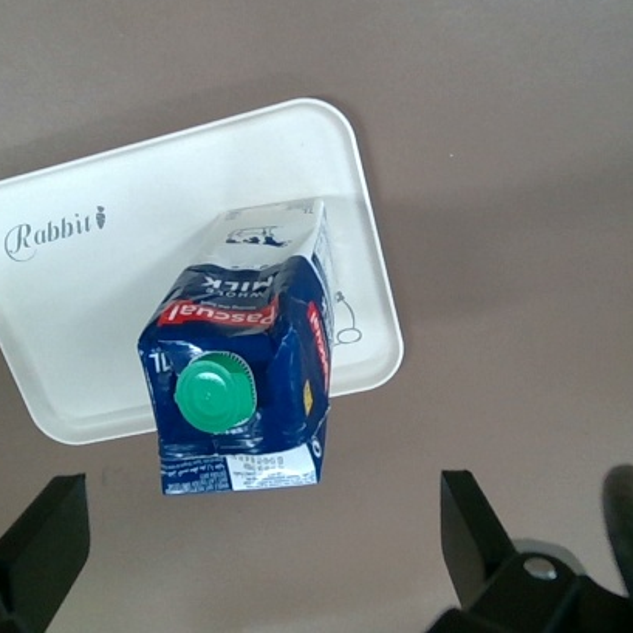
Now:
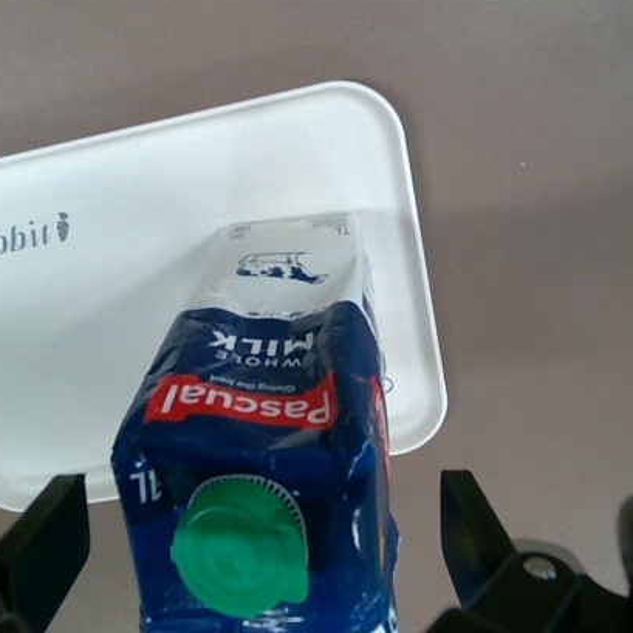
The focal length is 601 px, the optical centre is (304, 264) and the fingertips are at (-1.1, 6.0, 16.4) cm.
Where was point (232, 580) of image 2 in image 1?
[210, 411]
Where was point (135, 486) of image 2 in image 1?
[152, 362]
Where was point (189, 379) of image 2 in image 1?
[187, 302]
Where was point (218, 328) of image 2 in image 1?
[209, 276]
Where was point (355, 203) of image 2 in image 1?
[322, 191]
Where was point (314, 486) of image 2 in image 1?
[258, 354]
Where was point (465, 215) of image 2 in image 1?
[411, 199]
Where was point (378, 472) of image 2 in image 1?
[302, 351]
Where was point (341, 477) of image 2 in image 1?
[274, 347]
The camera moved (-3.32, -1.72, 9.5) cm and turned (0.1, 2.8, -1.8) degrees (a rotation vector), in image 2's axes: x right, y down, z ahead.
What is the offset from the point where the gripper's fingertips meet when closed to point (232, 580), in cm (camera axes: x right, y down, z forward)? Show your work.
Same point in image 1: (210, 411)
Lens distortion: small
Without the rotation = (210, 411) rotated by (-0.1, -2.8, 1.8) degrees = (175, 410)
Shift in y = 410 - 580 = -170 px
Pixels from centre = 410 - 264 = 146 px
Depth = (focal length * move down - pixels from centre * move ahead) / shift = (601 * (-1.72) - 146 * 9.5) / (-170) = (-1033.72 - 1387) / (-170) = -2420.72 / (-170) = 14.2 cm
Right of the camera = (x - centre x) * depth / focal length = (232 - 304) * 14.2 / 601 = -1.7 cm
Down from the camera = (y - centre y) * depth / focal length = (580 - 264) * 14.2 / 601 = 7.5 cm
Offset = (right, down, depth) - fingertips = (-1.7, 7.5, 14.2) - (-1.1, 6.0, 16.4) = (-0.6, 1.5, -2.2) cm
Between the fingers? maybe
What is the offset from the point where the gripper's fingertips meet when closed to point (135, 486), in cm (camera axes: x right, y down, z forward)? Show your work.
Same point in image 1: (152, 362)
Lens distortion: small
Without the rotation = (152, 362) rotated by (-0.1, -2.8, 1.8) degrees = (117, 359)
Shift in y = 359 - 486 = -127 px
Pixels from centre = 359 - 264 = 95 px
Depth = (focal length * move down - pixels from centre * move ahead) / shift = (601 * (-1.72) - 95 * 9.5) / (-127) = (-1033.72 - 902.5) / (-127) = -1936.22 / (-127) = 15.2 cm
Right of the camera = (x - centre x) * depth / focal length = (135 - 304) * 15.2 / 601 = -4.3 cm
Down from the camera = (y - centre y) * depth / focal length = (486 - 264) * 15.2 / 601 = 5.6 cm
Offset = (right, down, depth) - fingertips = (-4.3, 5.6, 15.2) - (-1.1, 6.0, 16.4) = (-3.2, -0.4, -1.2) cm
Between the fingers? maybe
